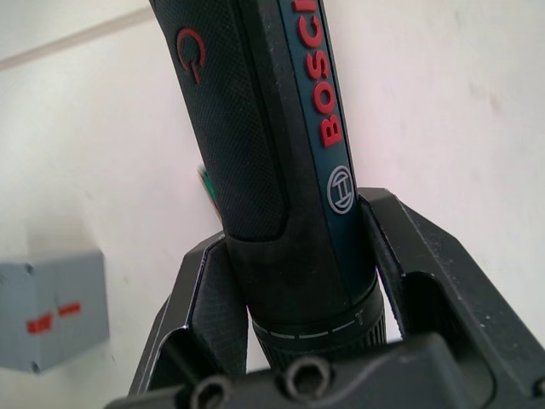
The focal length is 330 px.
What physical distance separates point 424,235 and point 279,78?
0.041m

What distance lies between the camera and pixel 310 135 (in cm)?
6.6

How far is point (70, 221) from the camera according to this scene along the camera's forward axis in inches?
9.28

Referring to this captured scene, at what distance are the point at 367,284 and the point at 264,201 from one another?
3.2 cm

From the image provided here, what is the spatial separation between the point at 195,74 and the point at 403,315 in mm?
60

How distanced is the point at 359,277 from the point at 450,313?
0.94 inches

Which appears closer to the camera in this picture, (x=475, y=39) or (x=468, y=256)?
(x=468, y=256)

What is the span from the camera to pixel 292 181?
6.7 cm

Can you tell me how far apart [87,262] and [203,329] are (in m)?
0.195

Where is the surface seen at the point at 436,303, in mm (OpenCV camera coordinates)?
(28, 18, 57)

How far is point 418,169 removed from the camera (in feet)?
0.573

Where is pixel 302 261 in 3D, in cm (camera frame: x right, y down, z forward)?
(0.6, 1.3, 7.2)

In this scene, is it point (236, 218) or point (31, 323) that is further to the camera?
point (31, 323)

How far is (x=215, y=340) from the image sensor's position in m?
0.066

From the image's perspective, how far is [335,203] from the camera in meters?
0.071

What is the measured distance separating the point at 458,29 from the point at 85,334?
28.5 cm

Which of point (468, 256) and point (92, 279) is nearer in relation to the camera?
point (468, 256)

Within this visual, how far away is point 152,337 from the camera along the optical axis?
6.2 cm

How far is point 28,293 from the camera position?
0.194 m

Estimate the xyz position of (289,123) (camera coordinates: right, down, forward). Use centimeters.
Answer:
(0.3, -1.5, 6.4)

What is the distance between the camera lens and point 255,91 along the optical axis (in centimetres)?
6.2
